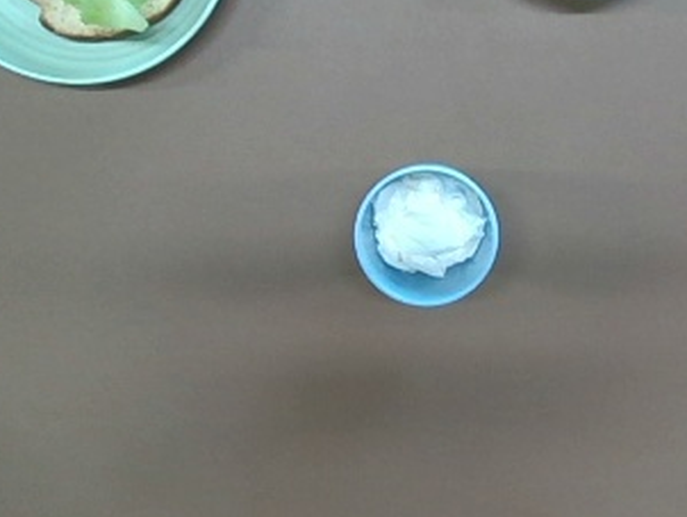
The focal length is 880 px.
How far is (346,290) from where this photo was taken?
60.1cm

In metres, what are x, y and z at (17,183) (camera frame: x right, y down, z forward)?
(-0.210, -0.050, 0.612)

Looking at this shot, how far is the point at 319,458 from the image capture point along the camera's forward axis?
626 mm

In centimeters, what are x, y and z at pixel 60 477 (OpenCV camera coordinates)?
(-19.1, 15.0, 65.0)

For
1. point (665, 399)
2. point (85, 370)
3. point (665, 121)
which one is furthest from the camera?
point (85, 370)

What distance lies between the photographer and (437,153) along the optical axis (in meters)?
0.576

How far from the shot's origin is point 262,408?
624 mm

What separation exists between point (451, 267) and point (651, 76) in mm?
183

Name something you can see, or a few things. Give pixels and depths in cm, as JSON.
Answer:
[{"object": "filled cup", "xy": [426, 231], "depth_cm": 51.9}]

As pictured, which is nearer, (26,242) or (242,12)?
(242,12)

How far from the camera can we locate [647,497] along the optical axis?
0.605m

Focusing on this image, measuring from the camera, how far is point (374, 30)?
56.5 centimetres

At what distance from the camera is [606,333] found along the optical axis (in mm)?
586

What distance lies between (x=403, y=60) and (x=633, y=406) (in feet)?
0.929

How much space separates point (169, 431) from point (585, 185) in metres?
0.329

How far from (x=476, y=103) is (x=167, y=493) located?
13.49 inches

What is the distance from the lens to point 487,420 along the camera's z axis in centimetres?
60.7

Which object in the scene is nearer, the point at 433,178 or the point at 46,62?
the point at 433,178
